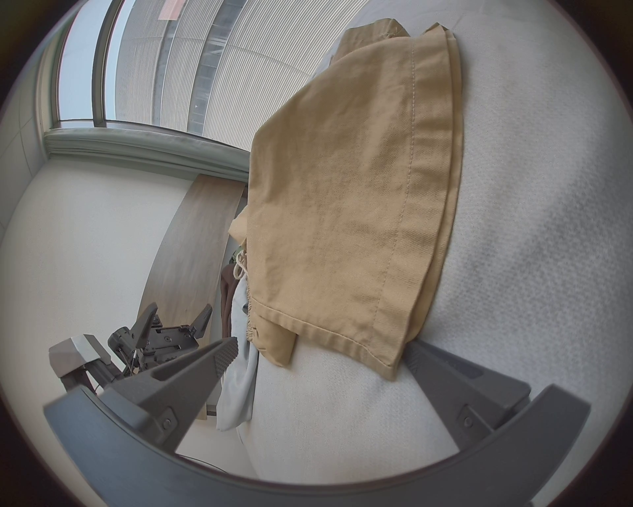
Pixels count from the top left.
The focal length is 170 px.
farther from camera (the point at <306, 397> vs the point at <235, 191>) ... the point at <235, 191>
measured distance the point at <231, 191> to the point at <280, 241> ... 1.275 m
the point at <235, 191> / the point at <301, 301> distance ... 1.309 m
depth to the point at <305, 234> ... 0.118 m
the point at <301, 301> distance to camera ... 0.117 m
